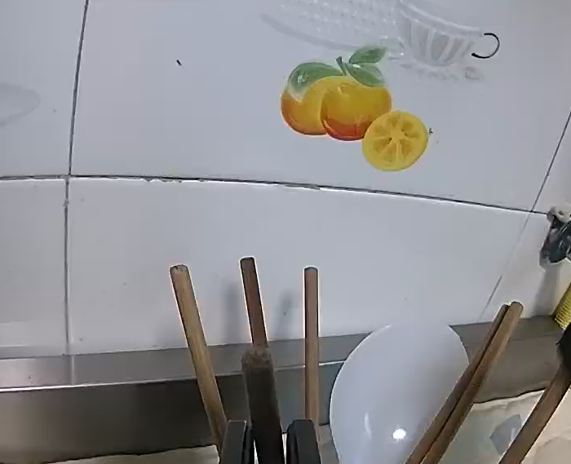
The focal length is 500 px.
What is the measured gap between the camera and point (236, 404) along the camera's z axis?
29.7 cm

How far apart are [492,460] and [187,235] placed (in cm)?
34.5

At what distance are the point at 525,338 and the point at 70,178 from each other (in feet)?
1.308

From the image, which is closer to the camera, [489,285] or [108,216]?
[108,216]

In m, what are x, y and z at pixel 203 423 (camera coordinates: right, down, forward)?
(-0.051, 0.119, 0.295)

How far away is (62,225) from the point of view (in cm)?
23.0

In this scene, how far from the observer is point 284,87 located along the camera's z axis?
24.1cm

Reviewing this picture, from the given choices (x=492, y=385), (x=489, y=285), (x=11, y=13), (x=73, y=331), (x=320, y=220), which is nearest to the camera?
(x=11, y=13)

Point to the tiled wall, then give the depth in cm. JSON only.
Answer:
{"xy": [188, 22], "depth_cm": 20.8}

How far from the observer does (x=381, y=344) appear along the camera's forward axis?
0.243m

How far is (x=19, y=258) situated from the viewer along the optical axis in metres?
0.228

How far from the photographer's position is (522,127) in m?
0.317

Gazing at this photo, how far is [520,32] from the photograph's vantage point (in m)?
0.277

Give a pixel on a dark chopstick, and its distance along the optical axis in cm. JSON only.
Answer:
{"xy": [267, 436], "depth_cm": 11.9}

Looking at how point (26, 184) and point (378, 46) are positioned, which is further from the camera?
point (378, 46)

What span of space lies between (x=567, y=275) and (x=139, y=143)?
412 mm

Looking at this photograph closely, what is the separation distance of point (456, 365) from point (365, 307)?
0.106 meters

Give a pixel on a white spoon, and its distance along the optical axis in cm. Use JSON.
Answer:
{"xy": [391, 406], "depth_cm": 23.4}

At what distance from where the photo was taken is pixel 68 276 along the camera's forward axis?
24.4cm

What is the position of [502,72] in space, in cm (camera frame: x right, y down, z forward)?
(13.6, -10.5, 28.7)
